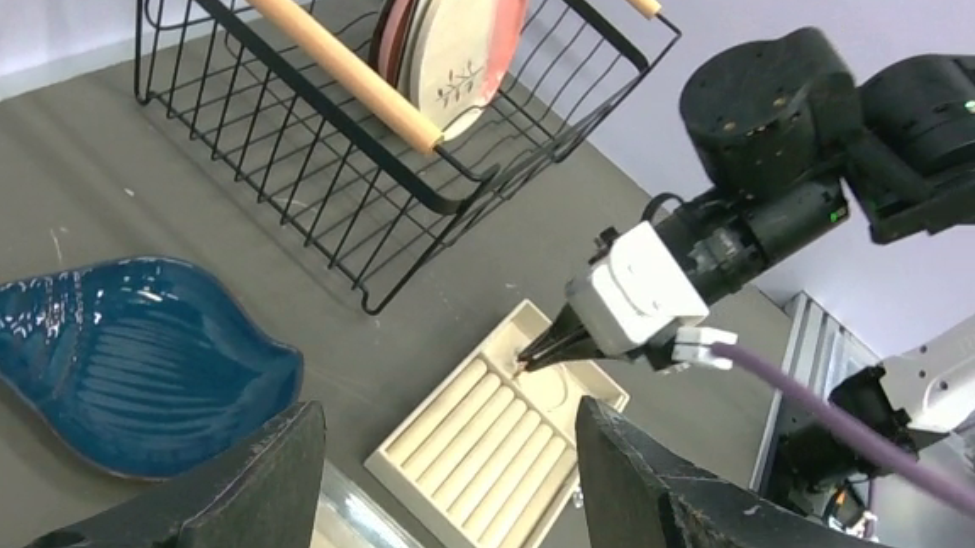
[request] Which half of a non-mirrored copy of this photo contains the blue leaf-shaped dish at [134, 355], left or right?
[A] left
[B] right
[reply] [A]
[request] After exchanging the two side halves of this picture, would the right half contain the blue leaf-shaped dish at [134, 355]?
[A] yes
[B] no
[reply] [A]
